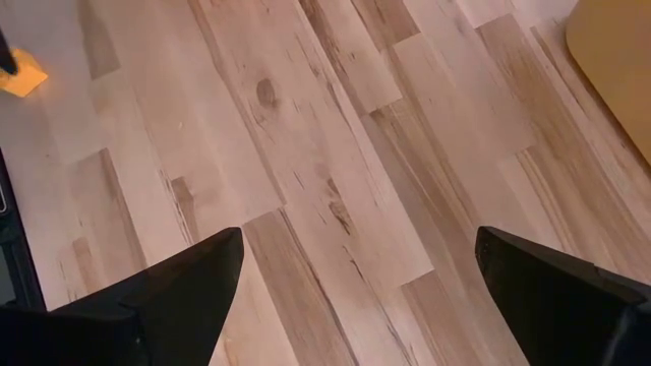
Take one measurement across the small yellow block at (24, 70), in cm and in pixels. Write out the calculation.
True span ≈ 3.8 cm
Edge pixels: (12, 92), (33, 57)
Apparent span = √((33 - 12)² + (92 - 57)²) = 41 px
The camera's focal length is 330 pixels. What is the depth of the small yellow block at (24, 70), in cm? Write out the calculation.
Depth = focal length × true span / apparent span = 330 × 3.8 / 41 = 30.6 cm
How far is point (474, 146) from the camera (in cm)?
28.3
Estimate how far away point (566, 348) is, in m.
0.071
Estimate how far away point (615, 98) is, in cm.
26.3
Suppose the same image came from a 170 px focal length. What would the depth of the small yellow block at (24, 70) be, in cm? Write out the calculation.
Depth = focal length × true span / apparent span = 170 × 3.8 / 41 = 15.8 cm
